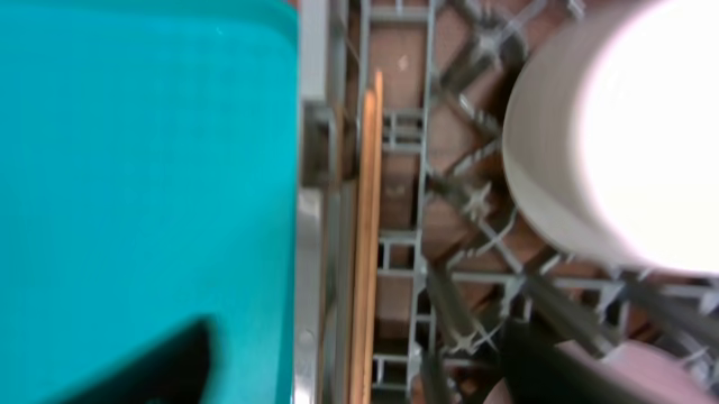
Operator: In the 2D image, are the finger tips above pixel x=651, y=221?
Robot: No.
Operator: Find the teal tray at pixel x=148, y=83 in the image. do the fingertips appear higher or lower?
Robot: The fingertips are lower in the image.
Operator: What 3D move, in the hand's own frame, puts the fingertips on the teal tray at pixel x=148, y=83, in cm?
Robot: I'd say 13.0 cm to the left, 4.4 cm up and 16.2 cm forward.
